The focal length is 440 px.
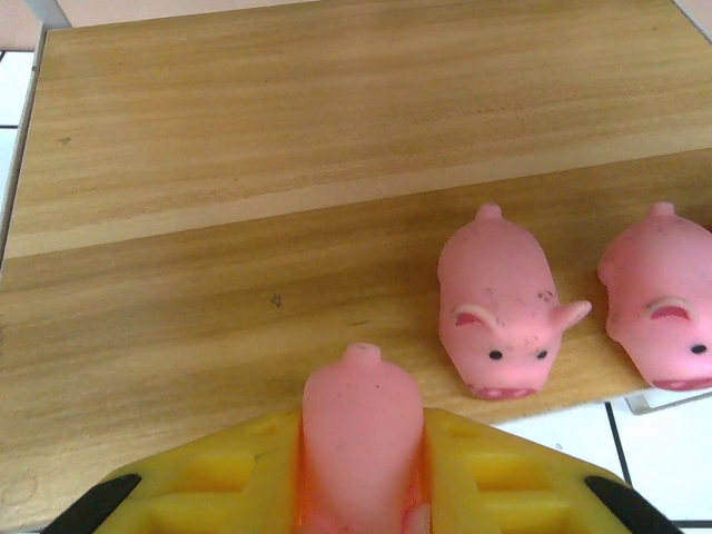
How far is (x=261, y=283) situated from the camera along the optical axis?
13.6 centimetres

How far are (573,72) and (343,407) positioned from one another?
0.575ft

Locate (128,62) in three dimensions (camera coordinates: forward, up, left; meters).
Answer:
(0.182, 0.086, 0.094)

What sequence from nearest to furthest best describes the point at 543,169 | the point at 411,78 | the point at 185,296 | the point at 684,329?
the point at 684,329 → the point at 185,296 → the point at 543,169 → the point at 411,78

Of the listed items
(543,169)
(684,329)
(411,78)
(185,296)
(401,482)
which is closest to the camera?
(401,482)

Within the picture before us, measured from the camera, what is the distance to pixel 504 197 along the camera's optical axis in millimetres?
153

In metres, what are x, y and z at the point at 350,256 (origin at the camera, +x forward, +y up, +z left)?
(0.141, 0.004, 0.001)

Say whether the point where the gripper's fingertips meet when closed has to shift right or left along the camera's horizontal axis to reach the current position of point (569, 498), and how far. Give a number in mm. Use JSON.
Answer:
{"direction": "right", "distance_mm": 28}

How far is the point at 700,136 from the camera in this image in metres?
0.167

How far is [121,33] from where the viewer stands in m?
0.191

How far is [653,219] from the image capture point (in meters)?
0.123

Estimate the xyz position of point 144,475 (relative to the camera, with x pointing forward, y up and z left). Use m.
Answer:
(0.064, -0.030, 0.031)

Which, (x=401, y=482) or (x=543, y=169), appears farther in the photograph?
(x=543, y=169)

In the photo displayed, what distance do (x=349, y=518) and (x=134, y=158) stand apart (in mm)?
141

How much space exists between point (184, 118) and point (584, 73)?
0.165 metres

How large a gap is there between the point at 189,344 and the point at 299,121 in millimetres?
92

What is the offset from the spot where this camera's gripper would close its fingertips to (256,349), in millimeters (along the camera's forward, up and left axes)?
(33, 11, 29)

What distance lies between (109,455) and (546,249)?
14.1 centimetres

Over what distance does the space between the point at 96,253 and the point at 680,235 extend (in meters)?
0.172

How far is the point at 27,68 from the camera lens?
41.1cm

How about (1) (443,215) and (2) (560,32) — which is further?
(2) (560,32)

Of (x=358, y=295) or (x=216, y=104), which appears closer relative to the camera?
(x=358, y=295)

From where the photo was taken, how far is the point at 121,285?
0.444 feet

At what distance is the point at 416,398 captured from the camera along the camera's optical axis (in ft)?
0.288

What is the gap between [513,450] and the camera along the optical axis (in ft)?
0.236

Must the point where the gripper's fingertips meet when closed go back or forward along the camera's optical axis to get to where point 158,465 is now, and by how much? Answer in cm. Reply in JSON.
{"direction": "back", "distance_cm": 2.7}

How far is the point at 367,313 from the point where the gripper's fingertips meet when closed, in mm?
44
